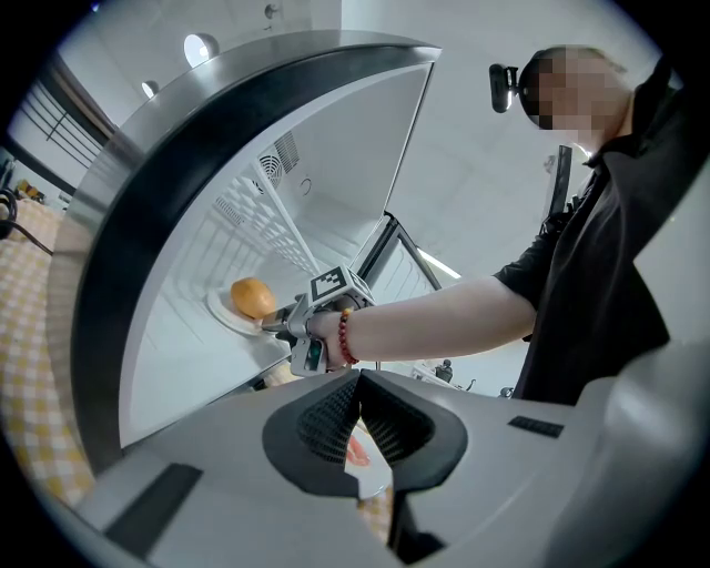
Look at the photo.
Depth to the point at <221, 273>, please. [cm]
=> Around 29.4 centimeters
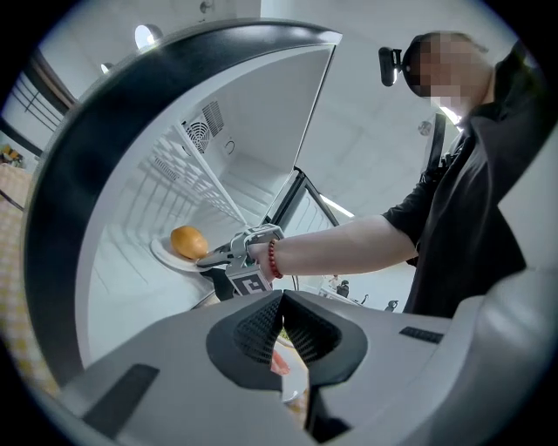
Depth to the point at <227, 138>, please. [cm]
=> Around 33.8 centimeters
